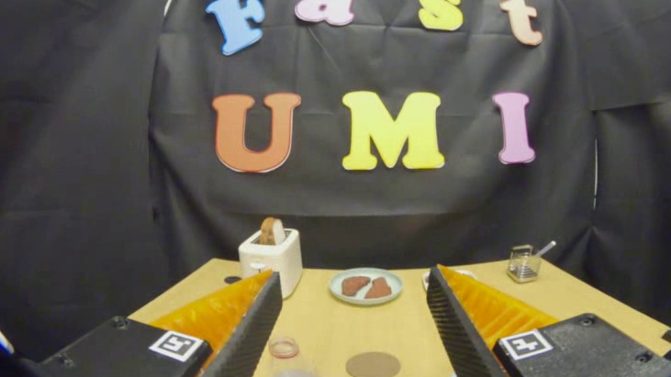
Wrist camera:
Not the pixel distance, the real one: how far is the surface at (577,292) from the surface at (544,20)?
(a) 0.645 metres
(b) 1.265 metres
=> b
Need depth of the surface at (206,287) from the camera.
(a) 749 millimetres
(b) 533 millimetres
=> a
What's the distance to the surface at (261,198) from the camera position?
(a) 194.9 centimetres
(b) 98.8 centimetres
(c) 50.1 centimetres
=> b
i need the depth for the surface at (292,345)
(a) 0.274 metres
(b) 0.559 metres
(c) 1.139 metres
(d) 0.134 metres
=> a
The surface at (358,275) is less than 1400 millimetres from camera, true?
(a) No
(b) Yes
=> b
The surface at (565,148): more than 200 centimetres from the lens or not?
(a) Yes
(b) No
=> b
